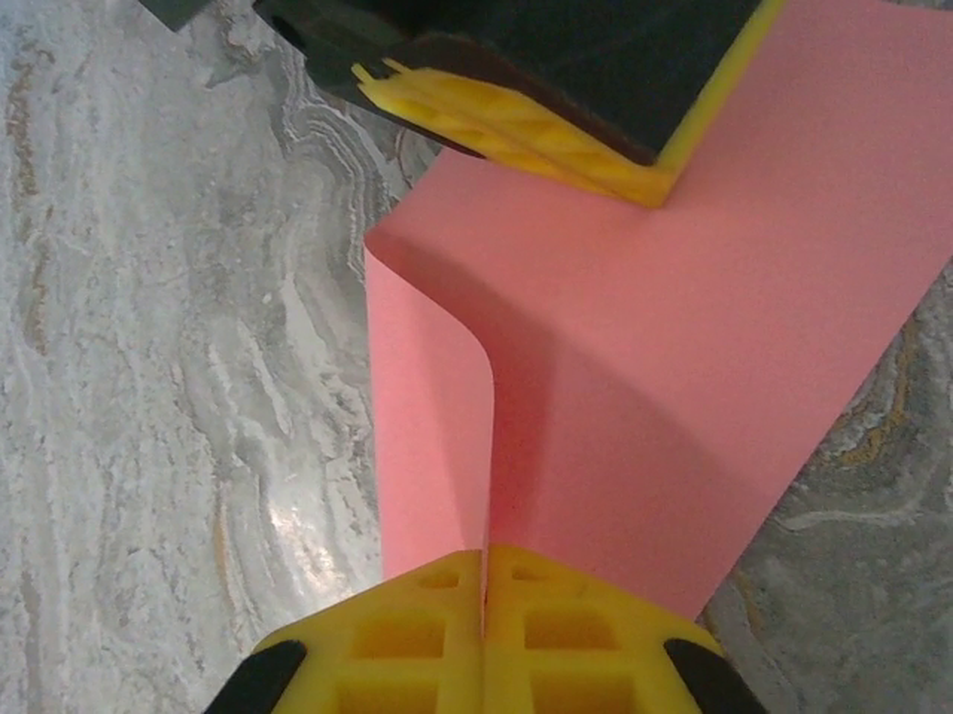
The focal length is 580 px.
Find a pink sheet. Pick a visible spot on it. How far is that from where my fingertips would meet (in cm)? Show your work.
Where the fingertips would meet: at (485, 577), depth: about 9.3 cm
Pink sheet: at (676, 350), depth: about 10.9 cm
Ahead = object depth - fingertip depth = 10.9 - 9.3 = 1.6 cm
Right of the fingertips: about 3.6 cm
Down from the fingertips: about -3.7 cm
Straight-line distance = sqrt(ahead^2 + right^2 + down^2) = sqrt(1.6^2 + 3.6^2 + (-3.7)^2) = 5.4 cm
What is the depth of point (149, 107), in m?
0.172
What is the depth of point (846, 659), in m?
0.092
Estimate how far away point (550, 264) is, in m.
0.120
